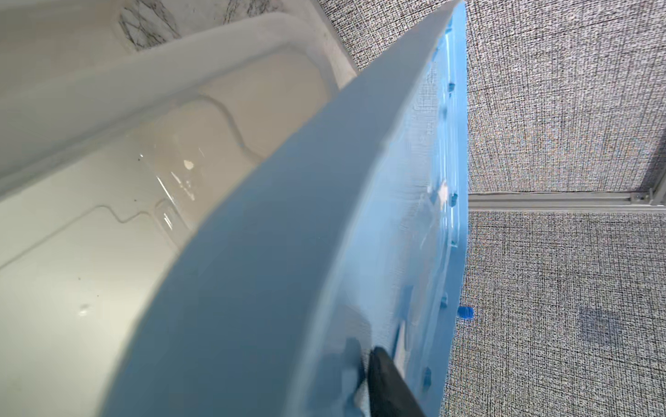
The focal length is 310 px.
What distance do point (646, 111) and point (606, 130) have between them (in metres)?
0.064

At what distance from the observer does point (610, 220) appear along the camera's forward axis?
2.578ft

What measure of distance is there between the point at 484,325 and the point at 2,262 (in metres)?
0.915

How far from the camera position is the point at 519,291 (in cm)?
82.3

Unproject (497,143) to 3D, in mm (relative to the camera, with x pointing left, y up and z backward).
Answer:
(-367, 138, -710)

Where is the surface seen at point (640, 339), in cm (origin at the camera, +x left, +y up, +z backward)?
(-63.6, -25.1, -69.6)

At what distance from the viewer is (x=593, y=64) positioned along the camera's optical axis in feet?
1.617

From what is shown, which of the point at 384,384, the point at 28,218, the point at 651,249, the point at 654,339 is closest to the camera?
the point at 384,384

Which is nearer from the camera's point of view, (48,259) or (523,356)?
(48,259)

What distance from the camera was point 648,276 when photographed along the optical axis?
0.722 metres

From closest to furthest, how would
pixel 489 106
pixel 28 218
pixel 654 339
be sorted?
pixel 28 218, pixel 489 106, pixel 654 339

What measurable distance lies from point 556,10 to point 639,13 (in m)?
0.095

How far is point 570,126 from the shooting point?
615 millimetres

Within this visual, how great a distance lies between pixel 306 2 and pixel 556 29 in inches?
14.22

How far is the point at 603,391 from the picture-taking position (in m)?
0.696

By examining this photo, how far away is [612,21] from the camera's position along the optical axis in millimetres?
429

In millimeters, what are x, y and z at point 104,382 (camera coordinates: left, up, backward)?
(164, -116, -217)

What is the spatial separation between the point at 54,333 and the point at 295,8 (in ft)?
1.310

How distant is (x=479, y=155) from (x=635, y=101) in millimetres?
278

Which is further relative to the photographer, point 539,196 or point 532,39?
point 539,196

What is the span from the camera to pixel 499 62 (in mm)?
519

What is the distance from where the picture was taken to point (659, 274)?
2.349 feet
